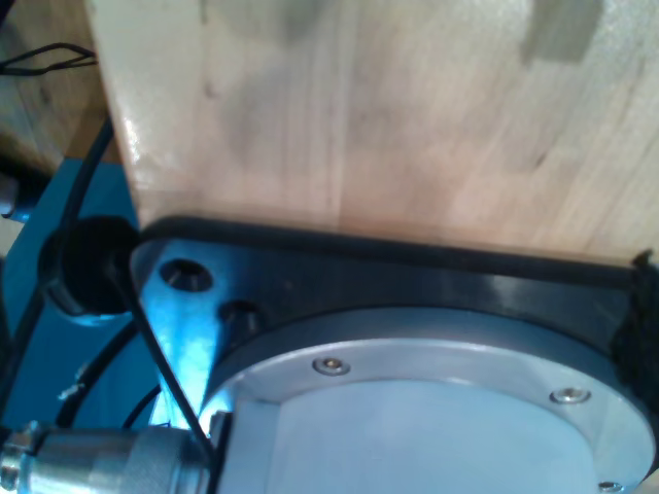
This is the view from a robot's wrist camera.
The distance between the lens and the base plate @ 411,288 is 14 centimeters.
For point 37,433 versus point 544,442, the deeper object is point 37,433.
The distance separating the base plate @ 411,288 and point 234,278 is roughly 4 centimeters.
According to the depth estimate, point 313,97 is 11 centimeters from the camera.
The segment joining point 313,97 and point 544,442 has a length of 9 centimeters.
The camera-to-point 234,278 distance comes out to 15 centimeters.
